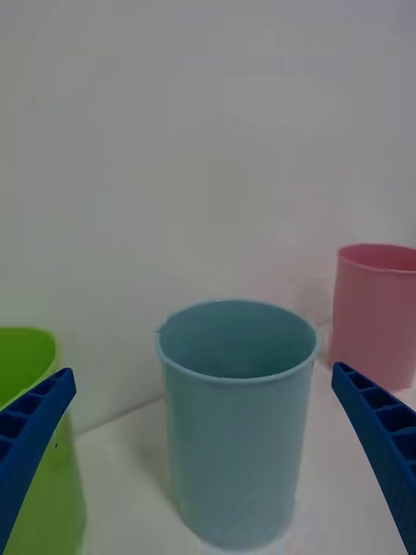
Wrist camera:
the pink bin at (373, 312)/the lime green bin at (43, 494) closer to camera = lime green bin
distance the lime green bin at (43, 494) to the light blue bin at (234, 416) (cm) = 19.3
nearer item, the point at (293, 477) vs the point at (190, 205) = point at (293, 477)
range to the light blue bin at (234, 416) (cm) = 28.9
